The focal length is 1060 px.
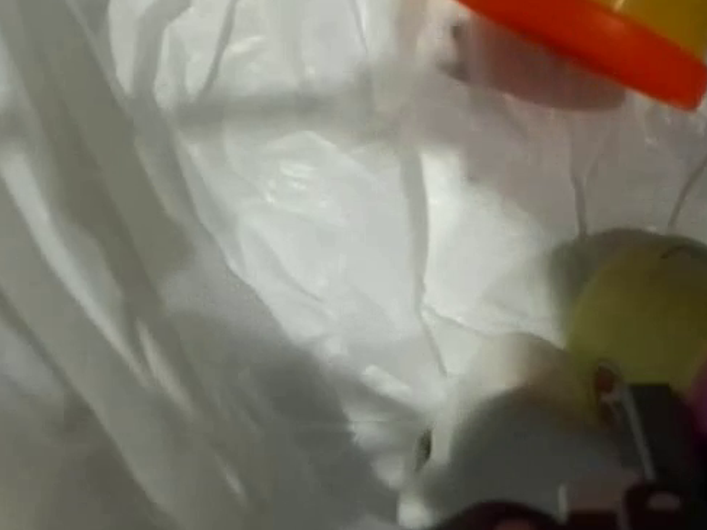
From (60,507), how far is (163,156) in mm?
77

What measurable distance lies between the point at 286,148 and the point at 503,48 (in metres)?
0.046

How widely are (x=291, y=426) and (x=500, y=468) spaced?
0.046 metres

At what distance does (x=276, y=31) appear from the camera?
202 mm

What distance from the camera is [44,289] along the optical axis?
0.548ft

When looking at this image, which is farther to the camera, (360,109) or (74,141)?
(360,109)

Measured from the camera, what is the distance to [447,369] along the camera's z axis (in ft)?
0.747

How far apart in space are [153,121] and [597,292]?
0.090 metres

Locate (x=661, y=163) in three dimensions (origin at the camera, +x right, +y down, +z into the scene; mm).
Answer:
(62, -21, 210)

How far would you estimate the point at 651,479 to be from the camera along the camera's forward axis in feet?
0.428

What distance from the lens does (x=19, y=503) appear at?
0.150m

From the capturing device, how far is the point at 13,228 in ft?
0.549

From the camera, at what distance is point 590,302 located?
0.205 meters

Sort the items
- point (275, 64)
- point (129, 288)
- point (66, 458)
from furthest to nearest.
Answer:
point (275, 64) > point (129, 288) > point (66, 458)

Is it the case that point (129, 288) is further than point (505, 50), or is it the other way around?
point (505, 50)

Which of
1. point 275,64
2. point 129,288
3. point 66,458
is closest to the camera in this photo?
point 66,458

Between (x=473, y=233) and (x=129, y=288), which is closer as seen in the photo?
(x=129, y=288)

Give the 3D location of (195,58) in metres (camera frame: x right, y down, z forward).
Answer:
(-0.028, -0.038, 0.205)

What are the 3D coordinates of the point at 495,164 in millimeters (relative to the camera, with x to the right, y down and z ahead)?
(29, -20, 213)

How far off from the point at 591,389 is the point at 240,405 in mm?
69

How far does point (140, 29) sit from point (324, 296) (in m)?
0.061

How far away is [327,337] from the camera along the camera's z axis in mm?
224

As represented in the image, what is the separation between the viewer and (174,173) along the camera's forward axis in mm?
211
